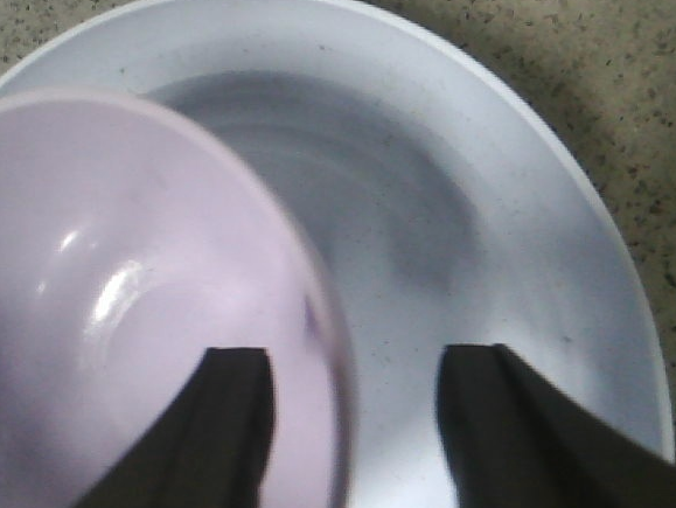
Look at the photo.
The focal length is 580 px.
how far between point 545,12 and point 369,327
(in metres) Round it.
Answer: 0.10 m
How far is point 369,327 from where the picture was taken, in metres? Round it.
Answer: 0.16 m
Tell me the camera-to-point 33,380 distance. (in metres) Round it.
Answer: 0.17 m
